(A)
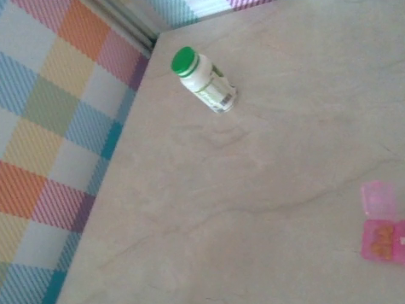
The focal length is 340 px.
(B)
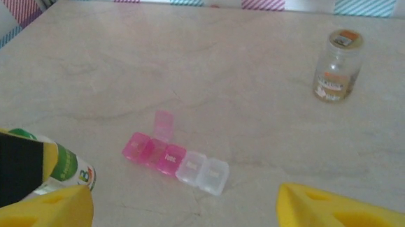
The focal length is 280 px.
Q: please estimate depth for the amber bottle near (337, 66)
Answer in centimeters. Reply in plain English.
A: It's roughly 33.9 centimeters from the lens.
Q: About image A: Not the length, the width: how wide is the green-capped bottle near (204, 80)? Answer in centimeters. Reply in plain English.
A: My estimate is 4.9 centimeters.
